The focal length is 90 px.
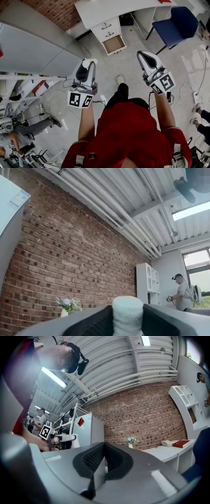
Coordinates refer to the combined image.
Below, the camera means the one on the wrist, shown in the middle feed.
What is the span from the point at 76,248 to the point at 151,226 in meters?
1.988

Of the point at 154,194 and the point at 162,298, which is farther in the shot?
the point at 162,298

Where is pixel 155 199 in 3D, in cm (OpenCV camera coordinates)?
(98.5, -112.2, 159.9)

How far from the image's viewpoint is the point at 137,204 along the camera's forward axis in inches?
70.54

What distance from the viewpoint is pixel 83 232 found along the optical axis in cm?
141.2

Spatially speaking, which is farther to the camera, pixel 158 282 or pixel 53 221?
pixel 158 282

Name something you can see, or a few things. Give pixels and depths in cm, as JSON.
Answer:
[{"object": "brick wall", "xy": [66, 259], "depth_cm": 110.6}]

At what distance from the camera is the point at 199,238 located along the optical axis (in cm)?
192.3

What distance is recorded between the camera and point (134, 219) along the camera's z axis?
6.204 ft

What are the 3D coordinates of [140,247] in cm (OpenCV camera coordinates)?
(101.9, -14.6, 249.7)

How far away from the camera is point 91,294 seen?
3.824 feet

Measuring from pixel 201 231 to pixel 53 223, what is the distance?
11.890ft

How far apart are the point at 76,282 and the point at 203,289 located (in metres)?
3.254

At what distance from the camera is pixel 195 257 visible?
82.78 inches

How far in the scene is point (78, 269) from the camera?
3.838ft

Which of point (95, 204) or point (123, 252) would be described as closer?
point (95, 204)

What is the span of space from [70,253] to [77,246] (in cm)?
15.0

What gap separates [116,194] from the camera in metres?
1.678
